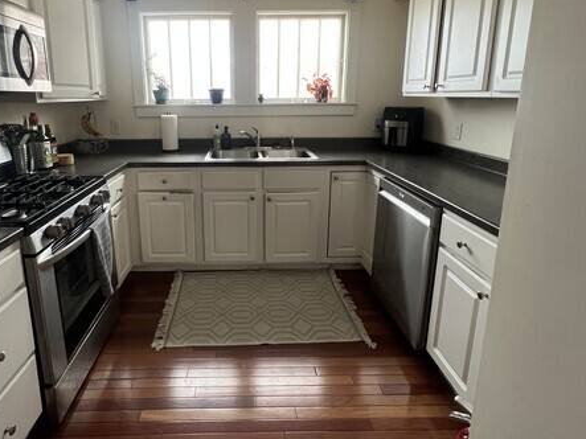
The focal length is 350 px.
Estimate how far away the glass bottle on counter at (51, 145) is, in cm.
235.0
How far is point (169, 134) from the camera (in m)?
2.965
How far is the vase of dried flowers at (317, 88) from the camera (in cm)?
307.5
